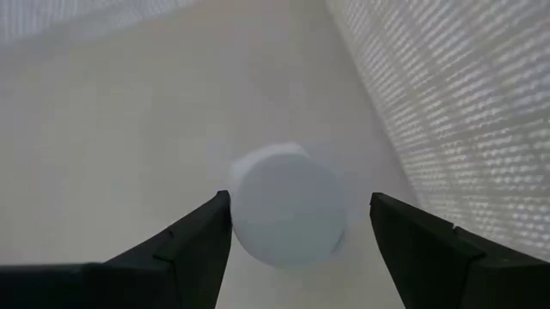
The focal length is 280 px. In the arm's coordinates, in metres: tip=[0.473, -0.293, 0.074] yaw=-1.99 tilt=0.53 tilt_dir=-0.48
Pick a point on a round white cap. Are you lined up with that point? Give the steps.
Round white cap: pixel (288, 217)
Going straight down, the gripper lands at: (307, 203)
Error right in the picture ≈ -0.009 m
Error up in the picture ≈ -0.005 m
Picture right, in the arm's axes = (cos(yaw), sin(yaw)) = (cos(-1.99), sin(-1.99)) = (-0.407, -0.913)
Picture up, in the arm's axes = (-sin(yaw), cos(yaw)) = (0.913, -0.407)
Move = error right * picture right + error up * picture up = -0.009 * (-0.407, -0.913) + (-0.005) * (0.913, -0.407) = (-0.001, 0.010) m
Goal = tip + move = (0.473, -0.293) + (-0.001, 0.010) = (0.472, -0.283) m
Distance to move = sqrt((-0.001)^2 + 0.010^2) = 0.010 m
Lined up (within 0.02 m)? 0.010 < 0.02, so yes
